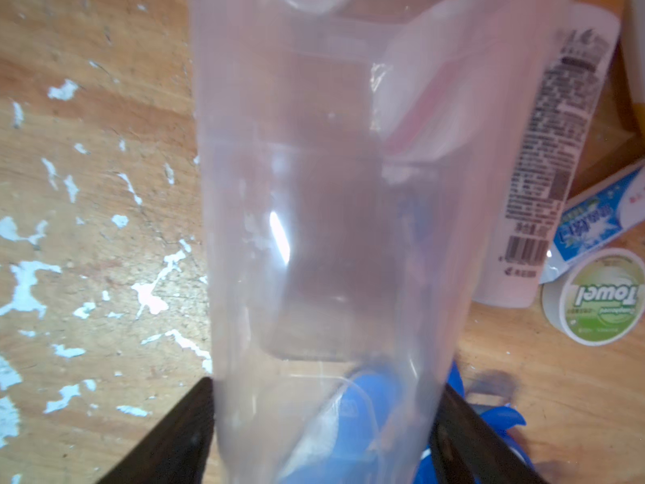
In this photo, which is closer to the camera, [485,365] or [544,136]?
[544,136]

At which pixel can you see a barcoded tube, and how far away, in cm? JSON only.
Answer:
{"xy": [546, 167], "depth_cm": 9.9}

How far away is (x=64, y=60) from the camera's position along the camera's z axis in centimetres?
10.2

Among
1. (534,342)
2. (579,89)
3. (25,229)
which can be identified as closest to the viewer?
(579,89)

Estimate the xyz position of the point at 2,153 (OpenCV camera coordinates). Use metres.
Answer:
(-0.129, -0.033, 0.108)

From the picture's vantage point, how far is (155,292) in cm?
12.5

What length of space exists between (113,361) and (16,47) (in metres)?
0.127

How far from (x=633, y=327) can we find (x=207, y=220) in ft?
0.743

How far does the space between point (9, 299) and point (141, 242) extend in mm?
64

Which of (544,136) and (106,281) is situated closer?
(544,136)

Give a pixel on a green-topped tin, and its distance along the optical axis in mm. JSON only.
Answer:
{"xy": [596, 297], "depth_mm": 133}

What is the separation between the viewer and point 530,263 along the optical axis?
0.108 m

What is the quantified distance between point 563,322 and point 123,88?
0.719ft

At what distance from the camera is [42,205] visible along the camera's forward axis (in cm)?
11.3

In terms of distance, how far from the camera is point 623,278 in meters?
0.133

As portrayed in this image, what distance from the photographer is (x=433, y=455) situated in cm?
8.9

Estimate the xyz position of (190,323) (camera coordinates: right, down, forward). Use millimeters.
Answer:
(-63, 36, 129)

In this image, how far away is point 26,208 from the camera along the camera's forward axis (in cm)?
11.3

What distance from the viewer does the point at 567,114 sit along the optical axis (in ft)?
0.314

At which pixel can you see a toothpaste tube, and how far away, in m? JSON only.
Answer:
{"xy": [633, 197], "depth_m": 0.119}
